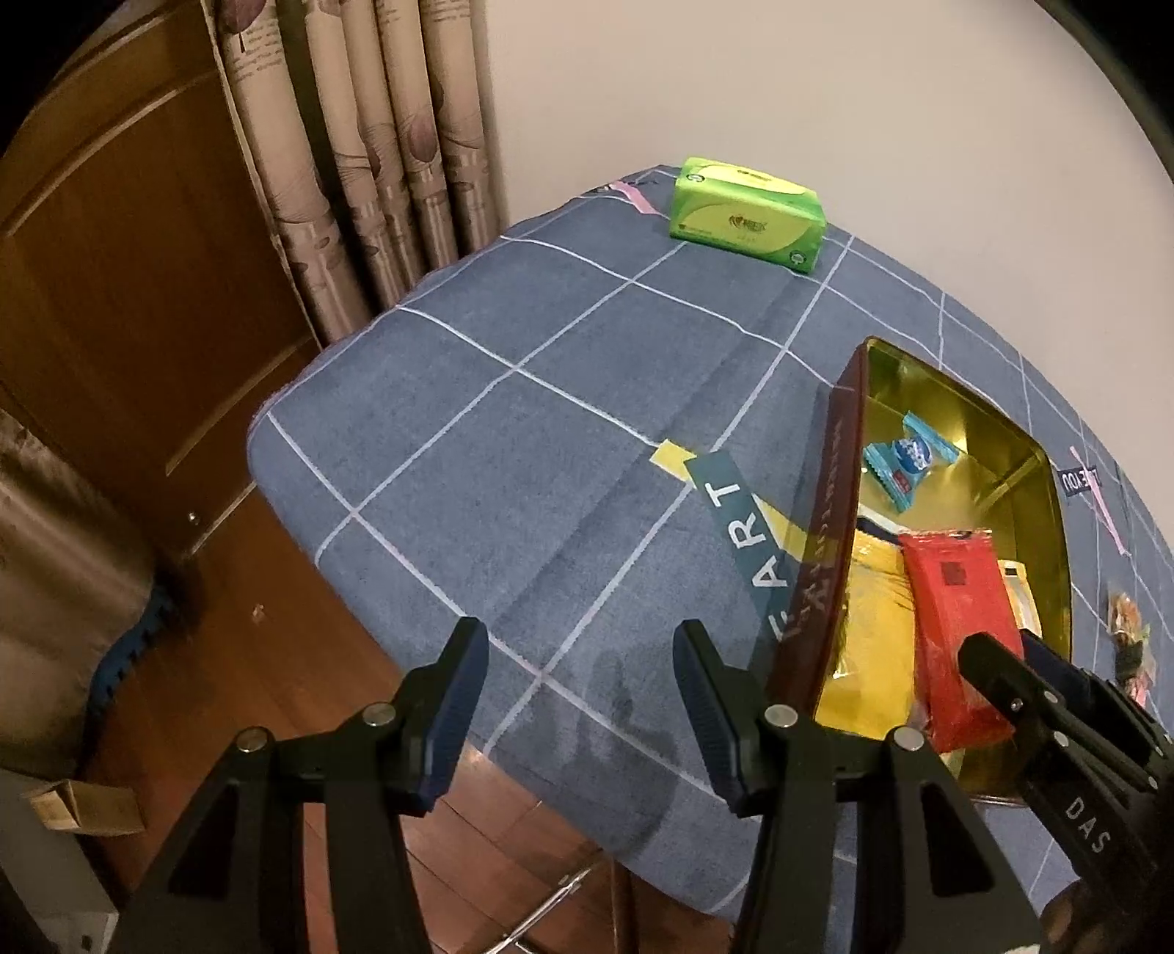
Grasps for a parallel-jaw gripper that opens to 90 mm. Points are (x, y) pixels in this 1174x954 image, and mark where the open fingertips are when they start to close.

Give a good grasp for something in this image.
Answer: [[870, 418], [939, 510]]

